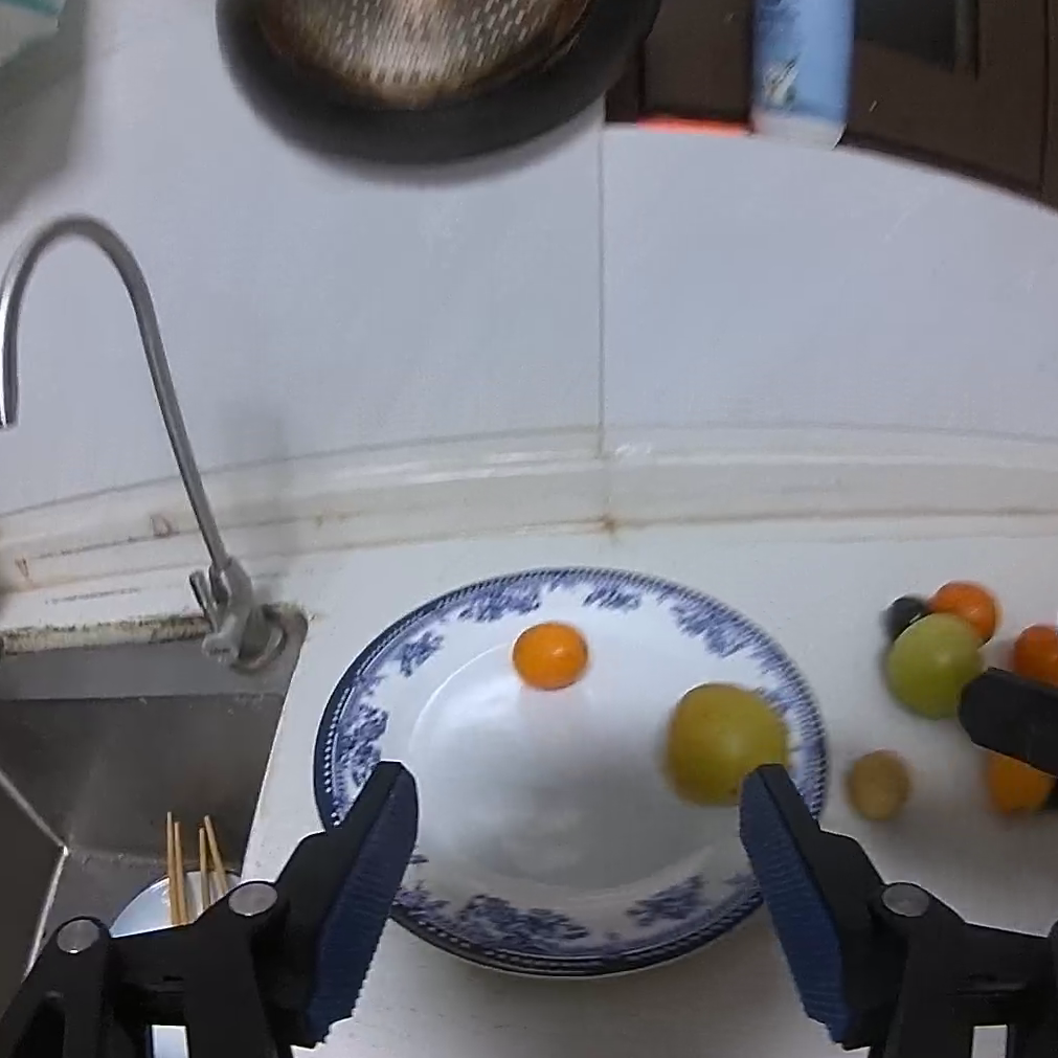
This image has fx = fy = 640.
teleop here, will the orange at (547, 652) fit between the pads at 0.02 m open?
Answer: Nope
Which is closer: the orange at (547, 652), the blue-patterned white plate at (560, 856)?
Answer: blue-patterned white plate
